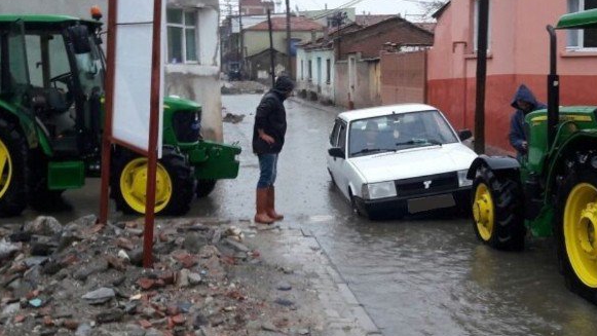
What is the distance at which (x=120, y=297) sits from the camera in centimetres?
630

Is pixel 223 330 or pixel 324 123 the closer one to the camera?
pixel 223 330

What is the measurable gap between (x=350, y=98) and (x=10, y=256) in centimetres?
2973

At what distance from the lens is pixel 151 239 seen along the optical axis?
273 inches

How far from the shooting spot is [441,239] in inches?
360

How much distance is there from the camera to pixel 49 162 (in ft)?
34.8

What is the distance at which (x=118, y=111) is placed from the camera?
7854mm

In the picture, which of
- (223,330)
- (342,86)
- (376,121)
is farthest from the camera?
(342,86)

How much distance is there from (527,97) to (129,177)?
493 cm

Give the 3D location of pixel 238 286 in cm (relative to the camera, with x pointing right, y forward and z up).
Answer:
(-47, 679, -94)

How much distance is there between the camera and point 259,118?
32.4 feet

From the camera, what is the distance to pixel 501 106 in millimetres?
17246

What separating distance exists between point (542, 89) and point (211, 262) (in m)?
11.1

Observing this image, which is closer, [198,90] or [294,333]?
[294,333]

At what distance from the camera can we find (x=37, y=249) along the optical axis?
7.63 meters

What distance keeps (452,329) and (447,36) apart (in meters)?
16.2

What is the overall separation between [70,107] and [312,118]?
68.7 ft

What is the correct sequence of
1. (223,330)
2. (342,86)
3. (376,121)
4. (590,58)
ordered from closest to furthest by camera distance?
1. (223,330)
2. (376,121)
3. (590,58)
4. (342,86)

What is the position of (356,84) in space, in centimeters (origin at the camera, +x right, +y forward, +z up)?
(246, 3584, 356)

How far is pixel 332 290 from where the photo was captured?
23.3 feet

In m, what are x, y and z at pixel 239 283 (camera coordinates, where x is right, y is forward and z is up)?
(-0.47, 6.90, -0.93)

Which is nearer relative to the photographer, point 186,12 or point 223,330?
point 223,330

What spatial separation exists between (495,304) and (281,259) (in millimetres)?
2408
